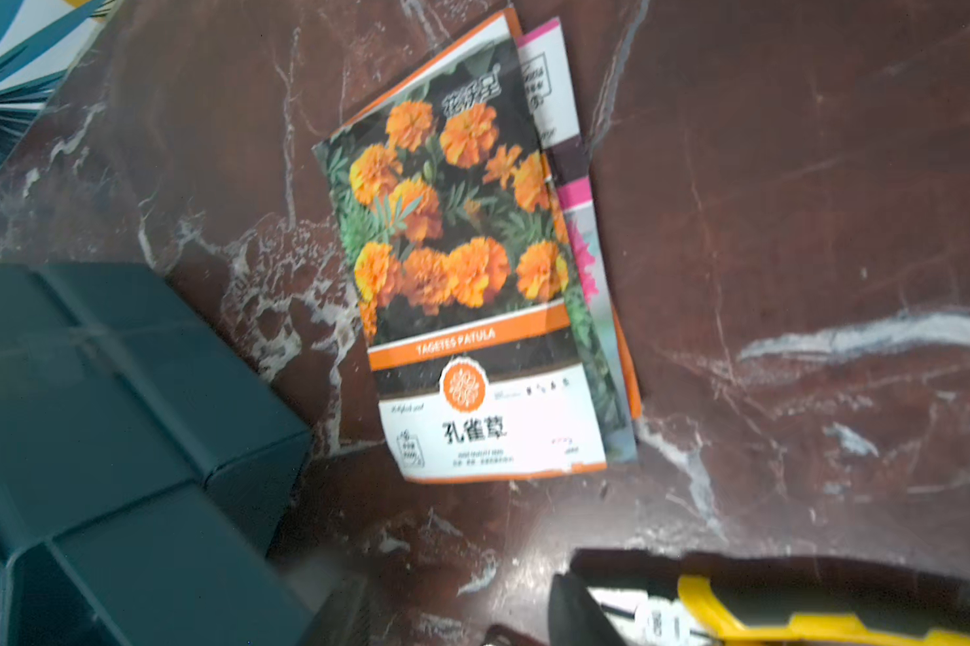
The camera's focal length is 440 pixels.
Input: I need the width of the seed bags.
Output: 12.5 centimetres
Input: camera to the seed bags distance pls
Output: 20.3 centimetres
